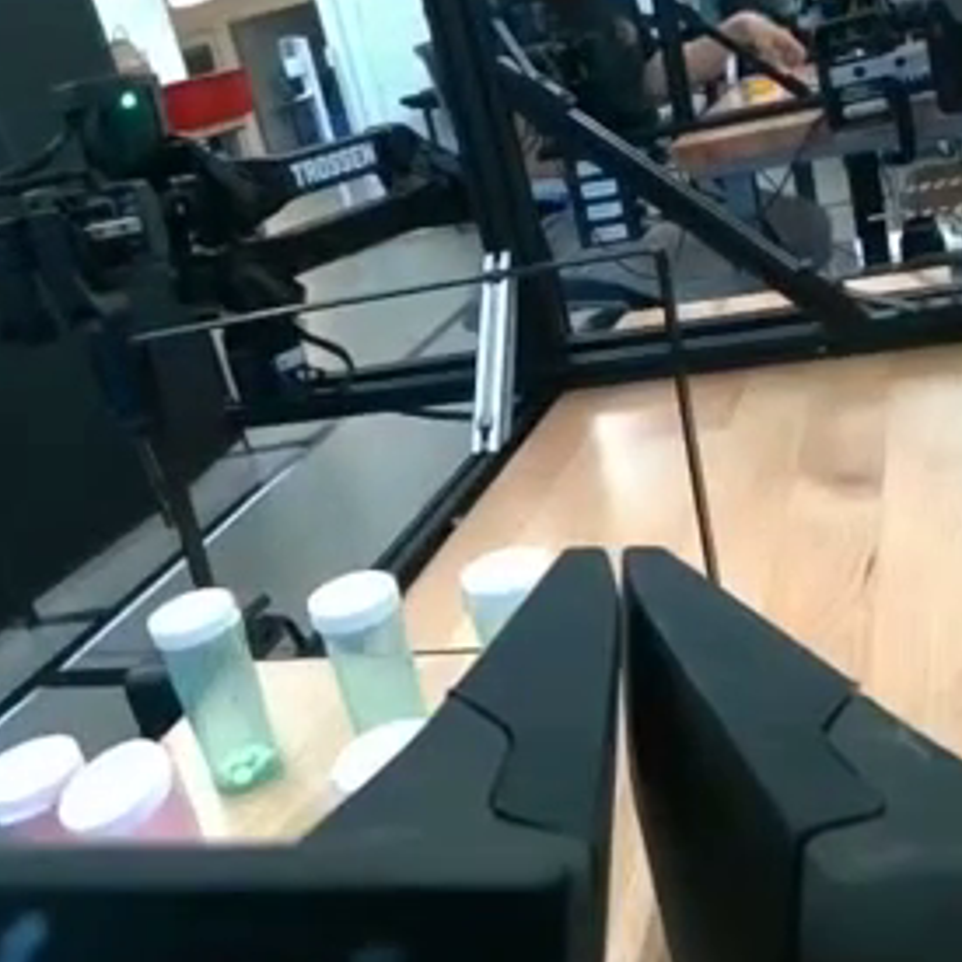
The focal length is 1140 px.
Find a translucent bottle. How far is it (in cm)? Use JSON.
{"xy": [194, 627], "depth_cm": 35.4}
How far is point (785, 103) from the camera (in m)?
2.108
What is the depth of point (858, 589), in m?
0.476
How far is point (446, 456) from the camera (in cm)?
75.7
